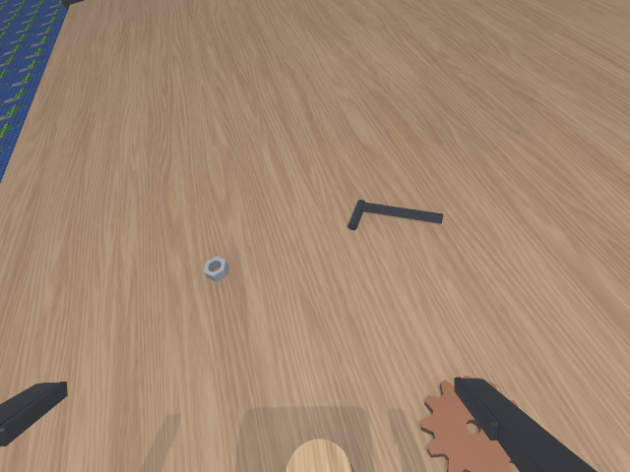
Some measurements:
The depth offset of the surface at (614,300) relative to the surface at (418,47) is -8.9 in.
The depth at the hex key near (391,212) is 12.0 in.
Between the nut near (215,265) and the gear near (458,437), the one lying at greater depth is the nut.
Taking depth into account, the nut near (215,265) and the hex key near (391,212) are 5.6 in apart.
